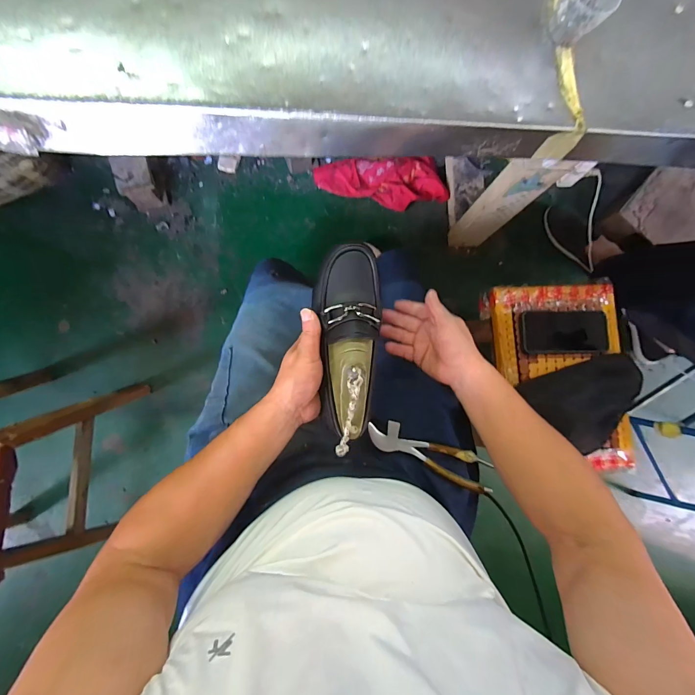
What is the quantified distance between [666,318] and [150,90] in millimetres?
1112

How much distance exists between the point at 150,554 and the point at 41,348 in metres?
0.99

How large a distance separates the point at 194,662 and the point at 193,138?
0.49 metres

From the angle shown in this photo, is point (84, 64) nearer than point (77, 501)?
Yes

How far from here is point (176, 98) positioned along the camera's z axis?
391 mm

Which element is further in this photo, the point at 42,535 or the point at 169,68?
the point at 42,535

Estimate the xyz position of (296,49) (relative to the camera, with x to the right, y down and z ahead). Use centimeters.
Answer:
(-5.9, -34.8, 40.8)

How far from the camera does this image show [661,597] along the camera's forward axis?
301 mm

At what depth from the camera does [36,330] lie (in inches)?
39.99

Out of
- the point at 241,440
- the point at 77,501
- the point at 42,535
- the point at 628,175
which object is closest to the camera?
the point at 241,440

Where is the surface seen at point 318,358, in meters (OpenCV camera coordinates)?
(-0.034, 0.012, 0.410)

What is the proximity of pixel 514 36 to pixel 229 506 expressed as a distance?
645 mm

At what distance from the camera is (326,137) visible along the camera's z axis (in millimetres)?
417

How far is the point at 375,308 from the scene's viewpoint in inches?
16.39

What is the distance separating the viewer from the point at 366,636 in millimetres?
254

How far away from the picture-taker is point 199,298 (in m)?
1.05

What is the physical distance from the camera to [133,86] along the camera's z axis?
15.50 inches

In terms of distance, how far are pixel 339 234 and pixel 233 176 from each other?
38.2 centimetres

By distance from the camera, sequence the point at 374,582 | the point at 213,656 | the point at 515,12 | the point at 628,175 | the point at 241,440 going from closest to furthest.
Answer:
the point at 213,656 → the point at 374,582 → the point at 241,440 → the point at 515,12 → the point at 628,175

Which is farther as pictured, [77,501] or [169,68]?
[77,501]

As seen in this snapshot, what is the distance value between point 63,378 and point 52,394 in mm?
146

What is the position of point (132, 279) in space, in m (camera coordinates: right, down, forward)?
(-0.647, -0.205, 1.052)

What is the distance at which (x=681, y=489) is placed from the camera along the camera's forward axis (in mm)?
1213
